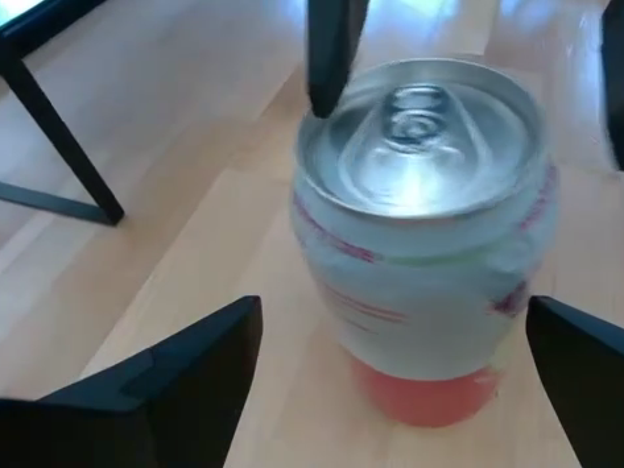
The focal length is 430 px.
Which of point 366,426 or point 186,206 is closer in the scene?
point 366,426

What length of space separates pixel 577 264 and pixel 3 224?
1.058 ft

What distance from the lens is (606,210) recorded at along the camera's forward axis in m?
0.22

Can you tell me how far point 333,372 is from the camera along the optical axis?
186mm

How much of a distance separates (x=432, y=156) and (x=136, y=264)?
0.19 meters

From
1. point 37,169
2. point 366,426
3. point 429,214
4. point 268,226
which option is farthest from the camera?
point 37,169

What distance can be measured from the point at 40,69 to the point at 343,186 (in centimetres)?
39.2

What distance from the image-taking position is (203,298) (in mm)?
219

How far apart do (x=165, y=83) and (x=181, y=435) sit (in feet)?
1.08

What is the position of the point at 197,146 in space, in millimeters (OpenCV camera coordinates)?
(-76, -58, 294)

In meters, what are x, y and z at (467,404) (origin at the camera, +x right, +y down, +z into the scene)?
(0.058, 0.064, 0.154)

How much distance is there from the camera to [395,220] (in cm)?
9.0

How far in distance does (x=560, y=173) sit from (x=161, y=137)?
10.26 inches

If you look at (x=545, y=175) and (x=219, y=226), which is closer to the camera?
(x=545, y=175)

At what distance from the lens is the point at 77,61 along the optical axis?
38.5cm

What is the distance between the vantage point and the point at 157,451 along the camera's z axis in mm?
63

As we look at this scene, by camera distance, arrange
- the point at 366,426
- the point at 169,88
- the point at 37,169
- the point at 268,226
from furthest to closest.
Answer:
the point at 169,88, the point at 37,169, the point at 268,226, the point at 366,426

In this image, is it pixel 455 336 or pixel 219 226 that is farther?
pixel 219 226

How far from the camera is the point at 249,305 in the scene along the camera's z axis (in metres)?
0.10

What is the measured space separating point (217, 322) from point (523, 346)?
15.0 cm

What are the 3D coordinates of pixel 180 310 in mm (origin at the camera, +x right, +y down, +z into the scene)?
(-64, 38, 216)

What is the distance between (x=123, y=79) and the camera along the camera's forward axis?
1.172 ft

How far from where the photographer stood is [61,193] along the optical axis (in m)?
0.28
